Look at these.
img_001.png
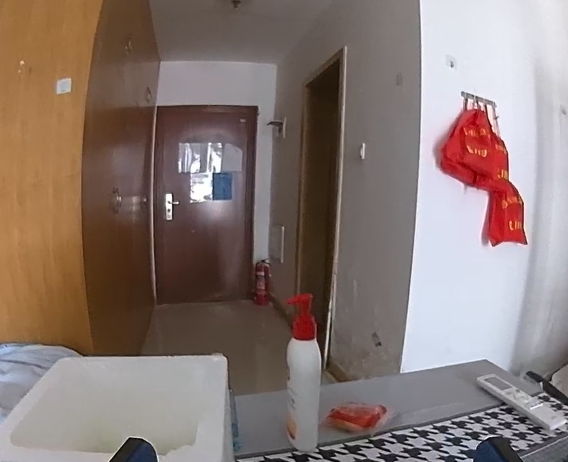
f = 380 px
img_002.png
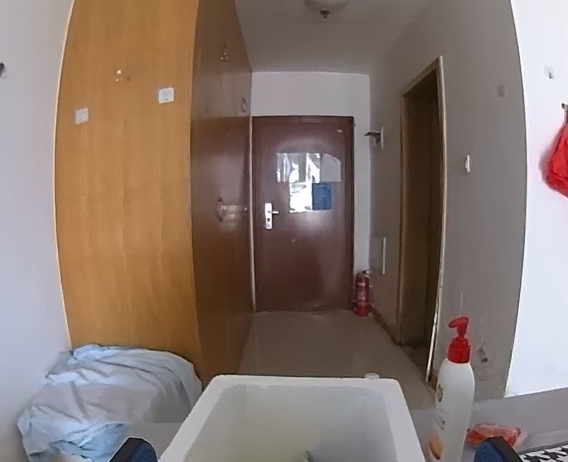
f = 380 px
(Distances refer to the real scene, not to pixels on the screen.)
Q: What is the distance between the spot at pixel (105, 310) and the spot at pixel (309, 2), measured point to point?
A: 2.29 m.
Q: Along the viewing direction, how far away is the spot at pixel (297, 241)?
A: 3.93 m.
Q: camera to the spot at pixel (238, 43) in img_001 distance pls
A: 3.33 m.
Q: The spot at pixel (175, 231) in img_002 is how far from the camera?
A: 1.39 m.
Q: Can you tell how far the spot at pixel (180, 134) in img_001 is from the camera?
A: 3.74 m.
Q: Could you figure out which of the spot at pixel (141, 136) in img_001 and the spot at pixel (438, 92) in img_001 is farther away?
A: The spot at pixel (141, 136) in img_001.
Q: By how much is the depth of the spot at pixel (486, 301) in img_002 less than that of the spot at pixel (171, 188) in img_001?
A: 2.18 m.
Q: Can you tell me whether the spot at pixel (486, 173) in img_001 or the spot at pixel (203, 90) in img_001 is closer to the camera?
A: The spot at pixel (486, 173) in img_001.
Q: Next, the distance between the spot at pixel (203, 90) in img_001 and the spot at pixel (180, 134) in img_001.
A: 0.52 m.
